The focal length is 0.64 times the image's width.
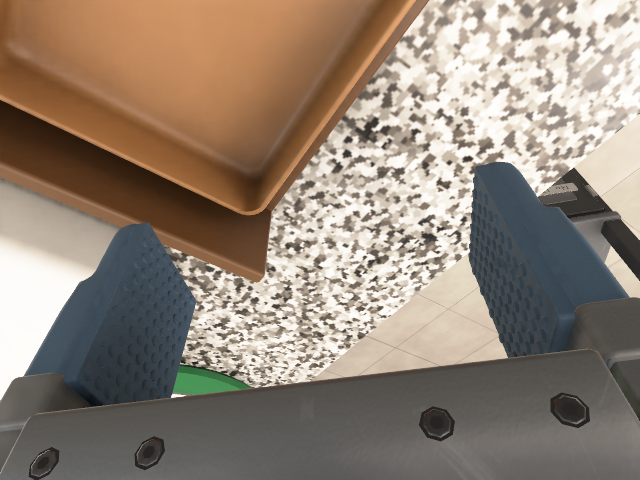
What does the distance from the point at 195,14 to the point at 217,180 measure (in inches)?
2.87

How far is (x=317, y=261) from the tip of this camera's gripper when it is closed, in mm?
151

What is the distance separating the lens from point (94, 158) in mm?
192

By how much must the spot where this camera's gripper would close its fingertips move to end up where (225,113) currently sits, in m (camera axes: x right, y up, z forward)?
(-0.045, 0.062, 0.070)

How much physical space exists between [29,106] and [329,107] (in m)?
0.121

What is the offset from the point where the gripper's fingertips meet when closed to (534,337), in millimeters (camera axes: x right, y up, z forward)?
(47, -20, -43)

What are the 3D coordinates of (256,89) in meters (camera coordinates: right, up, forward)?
(-0.030, 0.070, 0.193)

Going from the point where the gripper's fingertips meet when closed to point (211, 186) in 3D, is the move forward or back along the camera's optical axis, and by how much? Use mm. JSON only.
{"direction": "forward", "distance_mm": 70}

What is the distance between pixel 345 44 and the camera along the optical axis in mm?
180

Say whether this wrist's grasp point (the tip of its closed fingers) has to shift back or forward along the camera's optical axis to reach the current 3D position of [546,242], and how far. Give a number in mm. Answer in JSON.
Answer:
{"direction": "back", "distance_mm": 45}

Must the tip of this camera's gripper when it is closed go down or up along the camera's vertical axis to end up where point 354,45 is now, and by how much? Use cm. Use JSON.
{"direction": "up", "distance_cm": 8.3}

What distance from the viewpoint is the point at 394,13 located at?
0.148 meters

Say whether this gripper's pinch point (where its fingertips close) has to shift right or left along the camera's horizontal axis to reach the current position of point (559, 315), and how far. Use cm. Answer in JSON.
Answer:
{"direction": "right", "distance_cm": 4.4}

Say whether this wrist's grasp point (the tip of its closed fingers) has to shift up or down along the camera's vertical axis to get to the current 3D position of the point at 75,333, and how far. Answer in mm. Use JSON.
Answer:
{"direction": "down", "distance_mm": 21}

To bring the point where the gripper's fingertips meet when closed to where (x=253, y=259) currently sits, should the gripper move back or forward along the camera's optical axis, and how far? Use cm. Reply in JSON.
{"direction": "forward", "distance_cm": 7.8}

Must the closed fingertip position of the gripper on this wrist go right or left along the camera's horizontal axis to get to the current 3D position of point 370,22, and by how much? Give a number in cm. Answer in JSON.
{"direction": "right", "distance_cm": 2.2}

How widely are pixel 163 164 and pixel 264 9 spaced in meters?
0.080

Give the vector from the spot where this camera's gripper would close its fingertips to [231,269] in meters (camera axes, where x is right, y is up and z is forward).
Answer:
(-0.042, -0.014, 0.071)

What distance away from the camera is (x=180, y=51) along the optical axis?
182 mm

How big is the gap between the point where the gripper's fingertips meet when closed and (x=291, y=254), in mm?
147
